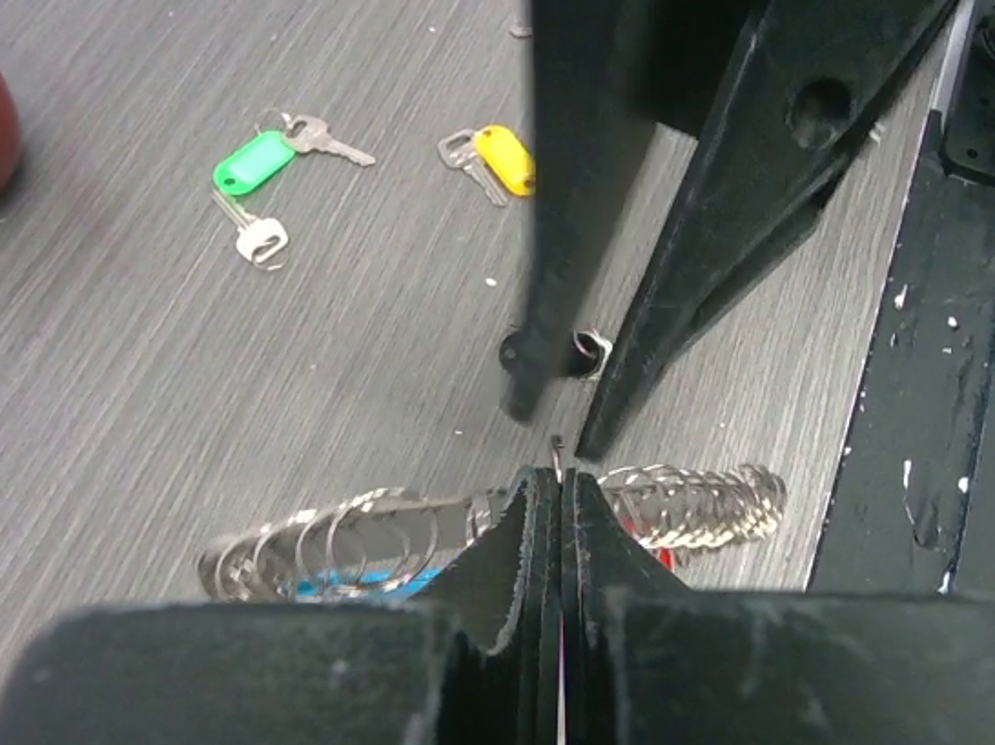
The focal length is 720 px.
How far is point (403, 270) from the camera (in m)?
0.361
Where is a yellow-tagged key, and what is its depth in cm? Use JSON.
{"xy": [502, 150], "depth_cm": 38.3}
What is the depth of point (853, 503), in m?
0.330
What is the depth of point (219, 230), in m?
0.364
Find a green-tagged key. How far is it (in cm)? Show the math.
Location: (257, 159)
Edges: (219, 190), (285, 141)
Apparent span = √((285 - 219)² + (190 - 141)²) = 82 px
Actual span ≈ 4.3 cm
Distance from the camera = focal length · actual span / apparent span = 720 · 4.3 / 82 = 37.8 cm
